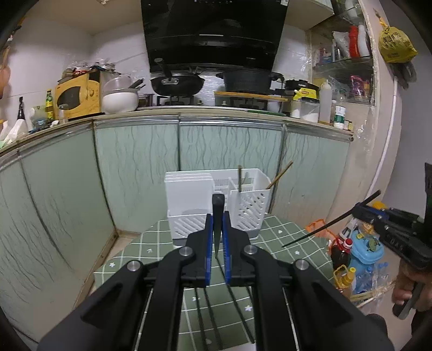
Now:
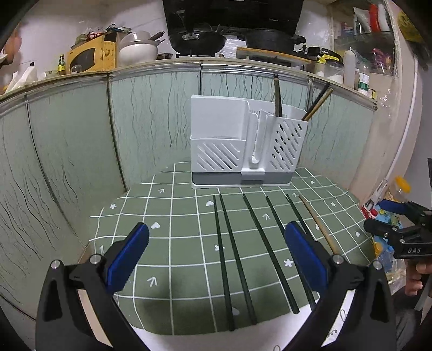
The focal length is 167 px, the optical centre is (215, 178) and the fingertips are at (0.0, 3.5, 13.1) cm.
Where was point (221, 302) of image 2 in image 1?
[198, 335]
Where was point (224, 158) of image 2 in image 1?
[197, 227]
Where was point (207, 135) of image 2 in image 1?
[181, 210]
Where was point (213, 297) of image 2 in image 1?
[193, 332]
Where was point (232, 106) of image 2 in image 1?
[202, 185]
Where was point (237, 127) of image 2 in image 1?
[207, 202]
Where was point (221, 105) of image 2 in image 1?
[192, 185]
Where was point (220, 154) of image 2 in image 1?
[193, 225]
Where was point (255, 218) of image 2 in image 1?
[223, 274]
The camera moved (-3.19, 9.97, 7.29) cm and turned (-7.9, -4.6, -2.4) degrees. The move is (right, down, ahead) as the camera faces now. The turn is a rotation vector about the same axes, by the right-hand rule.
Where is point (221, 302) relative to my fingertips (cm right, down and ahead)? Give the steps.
In image 1: (198, 335)
Lens distortion: too large to triangulate
Estimated depth ≈ 16.2 cm
Right of the camera ≈ 0.7 cm
Down from the camera ≈ 15.1 cm
Offset = (right, down, depth) − fingertips = (0.7, 15.1, 16.2) − (0.0, 3.5, 13.1) = (0.7, 11.6, 3.1) cm
Would closing now pinch that exact spot? no
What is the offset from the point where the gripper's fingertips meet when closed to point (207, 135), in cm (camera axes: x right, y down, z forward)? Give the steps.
In image 1: (181, 210)
Lens distortion: small
With the camera's turn undone = (181, 210) rotated by (7.9, 4.6, 2.4) degrees = (194, 185)
Shift in y = 185 − 135 = 50 px
Pixels from centre = 185 − 178 = 7 px
Depth = (focal length × move down − pixels from centre × move ahead) ÷ shift = (167 × 9.97 − 7 × 7.29) ÷ 50 = (1664.99 − 51.03) ÷ 50 = 1613.96 ÷ 50 = 32.3 cm
Right of the camera ≈ -1.7 cm
Down from the camera ≈ -8.5 cm
Offset = (right, down, depth) − fingertips = (-1.7, -8.5, 32.3) − (0.0, 3.5, 13.1) = (-1.7, -12.0, 19.2) cm
Would closing now pinch that exact spot? no
